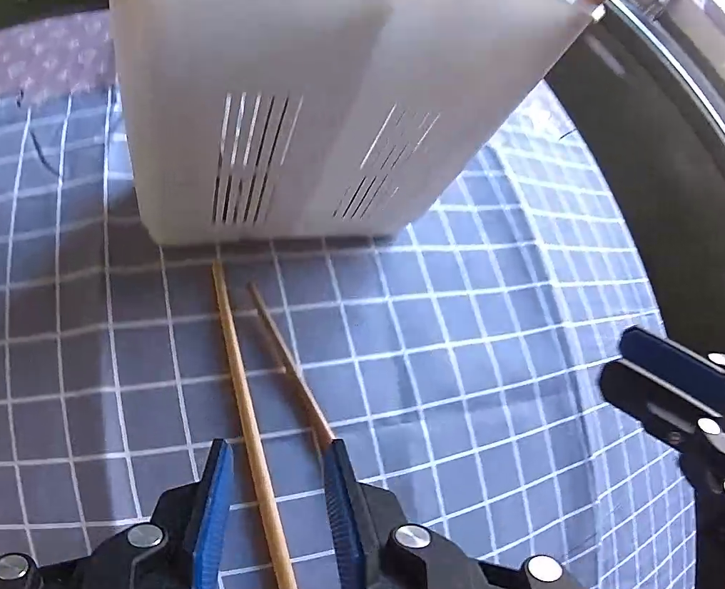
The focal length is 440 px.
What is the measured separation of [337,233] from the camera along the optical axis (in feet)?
0.707

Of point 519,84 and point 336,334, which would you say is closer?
point 519,84

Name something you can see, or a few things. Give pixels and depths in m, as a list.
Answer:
- white utensil holder [302,93]: 0.121 m

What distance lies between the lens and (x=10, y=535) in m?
0.114

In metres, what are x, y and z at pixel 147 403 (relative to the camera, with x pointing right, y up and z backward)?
(-0.087, -0.043, -0.159)

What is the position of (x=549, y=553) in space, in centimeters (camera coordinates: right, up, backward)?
(11.2, -13.7, -19.8)

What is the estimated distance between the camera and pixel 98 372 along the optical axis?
0.156m

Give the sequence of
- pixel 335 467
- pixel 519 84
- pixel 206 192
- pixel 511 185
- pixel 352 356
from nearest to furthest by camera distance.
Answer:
pixel 335 467 → pixel 519 84 → pixel 206 192 → pixel 352 356 → pixel 511 185

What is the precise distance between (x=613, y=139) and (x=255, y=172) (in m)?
0.734

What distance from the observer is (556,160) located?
339mm

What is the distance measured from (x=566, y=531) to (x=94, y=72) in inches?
15.74

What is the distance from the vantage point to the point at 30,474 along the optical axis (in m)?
0.128

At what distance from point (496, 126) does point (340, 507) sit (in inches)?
5.56

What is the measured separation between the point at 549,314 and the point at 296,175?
0.592 feet

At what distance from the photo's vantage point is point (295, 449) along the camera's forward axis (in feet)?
0.572

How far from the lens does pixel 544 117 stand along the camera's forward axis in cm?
36.6

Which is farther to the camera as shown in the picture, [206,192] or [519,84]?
[206,192]

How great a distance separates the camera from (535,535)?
7.84 inches
